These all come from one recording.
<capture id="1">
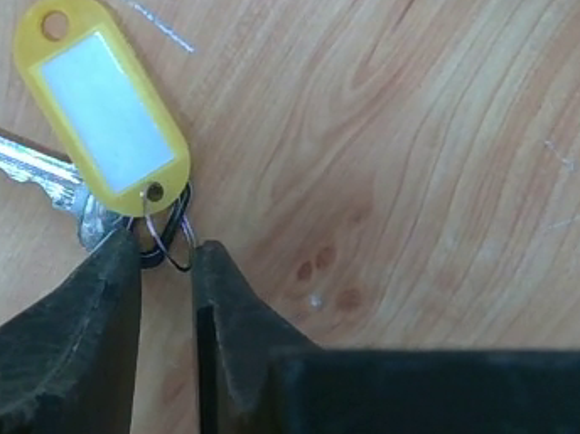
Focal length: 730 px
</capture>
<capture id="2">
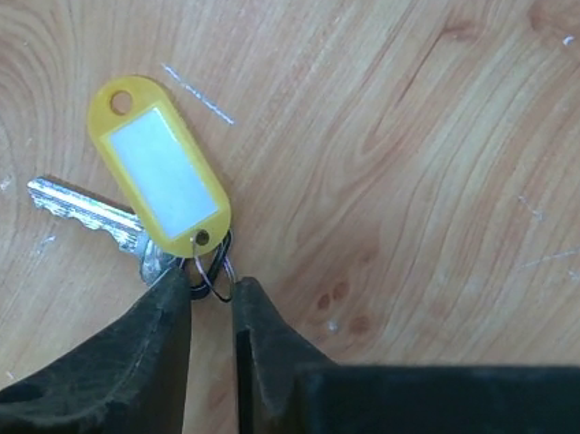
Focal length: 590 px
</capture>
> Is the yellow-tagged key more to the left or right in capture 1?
left
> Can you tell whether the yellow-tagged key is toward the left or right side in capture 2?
left
